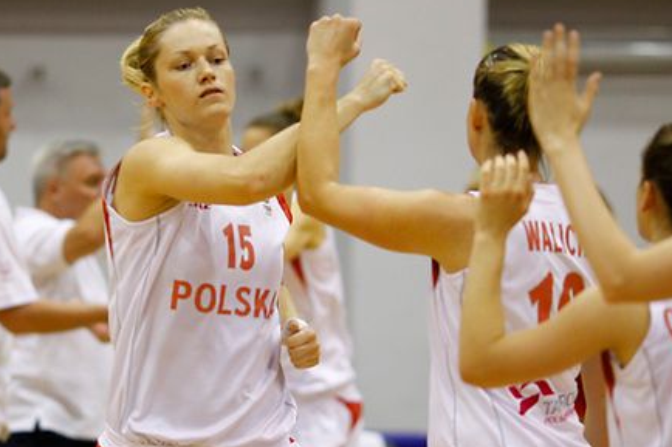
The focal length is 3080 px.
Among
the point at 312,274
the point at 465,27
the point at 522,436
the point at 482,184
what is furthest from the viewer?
the point at 465,27

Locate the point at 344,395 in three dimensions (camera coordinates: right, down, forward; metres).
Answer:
(0.03, 0.69, 12.42)

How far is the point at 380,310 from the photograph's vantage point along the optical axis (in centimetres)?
1813

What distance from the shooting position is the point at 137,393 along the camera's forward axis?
742 cm

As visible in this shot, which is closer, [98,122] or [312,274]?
[312,274]

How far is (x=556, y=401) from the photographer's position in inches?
271

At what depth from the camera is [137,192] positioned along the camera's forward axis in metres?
7.20

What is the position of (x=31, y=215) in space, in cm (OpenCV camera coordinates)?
(-131, -3, 1328)

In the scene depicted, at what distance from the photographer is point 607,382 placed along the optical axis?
249 inches

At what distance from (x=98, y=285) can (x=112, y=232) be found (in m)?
5.99

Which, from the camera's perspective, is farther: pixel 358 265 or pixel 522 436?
pixel 358 265

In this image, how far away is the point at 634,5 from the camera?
20.4 meters

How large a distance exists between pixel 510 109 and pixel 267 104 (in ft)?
42.7

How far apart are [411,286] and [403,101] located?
110cm

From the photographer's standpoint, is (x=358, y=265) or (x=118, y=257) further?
(x=358, y=265)

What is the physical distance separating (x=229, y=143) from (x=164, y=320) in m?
0.60

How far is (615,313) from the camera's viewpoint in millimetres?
5781

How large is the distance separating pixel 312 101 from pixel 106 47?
12819 mm

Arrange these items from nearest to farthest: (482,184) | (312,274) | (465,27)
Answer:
(482,184)
(312,274)
(465,27)

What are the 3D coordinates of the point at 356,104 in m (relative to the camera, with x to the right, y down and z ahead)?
(0.05, -0.27, 6.87)

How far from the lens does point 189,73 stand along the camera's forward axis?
7.45m

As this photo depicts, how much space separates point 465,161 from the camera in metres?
18.2

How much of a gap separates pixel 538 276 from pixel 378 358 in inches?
452
